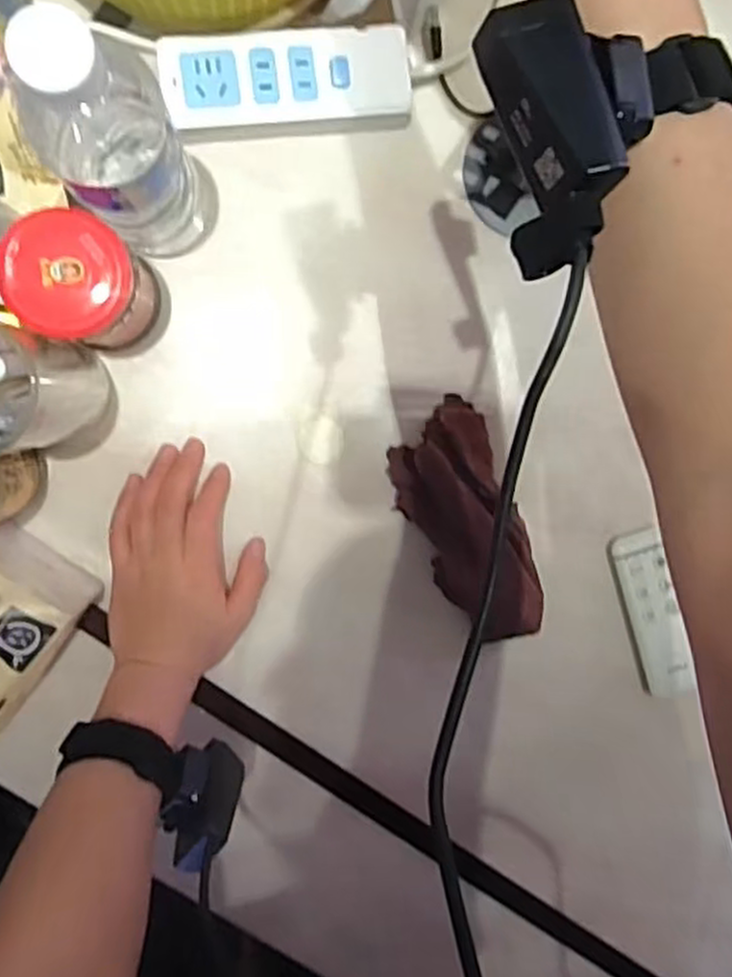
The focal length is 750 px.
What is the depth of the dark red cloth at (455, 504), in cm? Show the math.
Opposite edges: (445, 395), (536, 633)
True span: about 18.0 cm
Span in the image = sqrt((536 - 445)^2 + (633 - 395)^2) = 255 px
Distance = focal length * true span / span in the image = 750 * 18.0 / 255 = 52.9 cm
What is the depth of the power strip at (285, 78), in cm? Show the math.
Opposite edges: (159, 84), (411, 69)
True span: about 16.2 cm
Span in the image = sqrt((411 - 159)^2 + (84 - 69)^2) = 252 px
Distance = focal length * true span / span in the image = 750 * 16.2 / 252 = 48.2 cm
